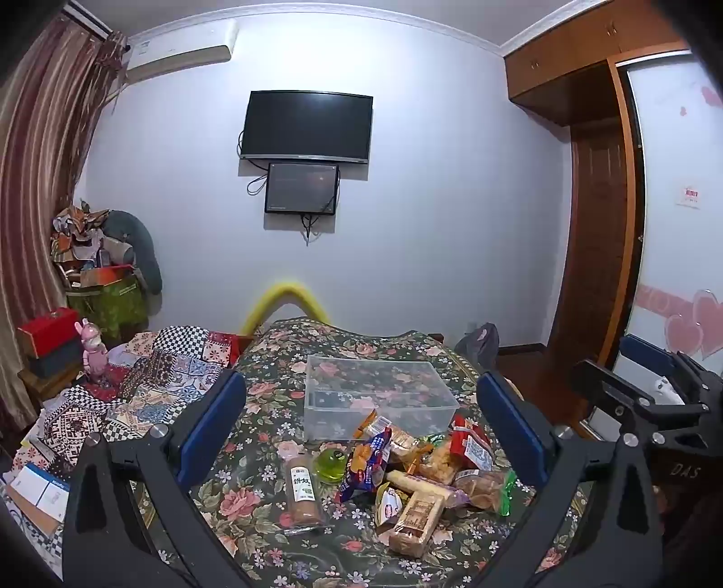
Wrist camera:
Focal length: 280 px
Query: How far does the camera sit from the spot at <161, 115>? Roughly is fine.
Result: 1.2 meters or so.
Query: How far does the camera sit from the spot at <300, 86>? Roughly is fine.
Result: 1.3 meters or so.
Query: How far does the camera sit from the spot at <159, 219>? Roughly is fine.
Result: 1.3 meters or so.
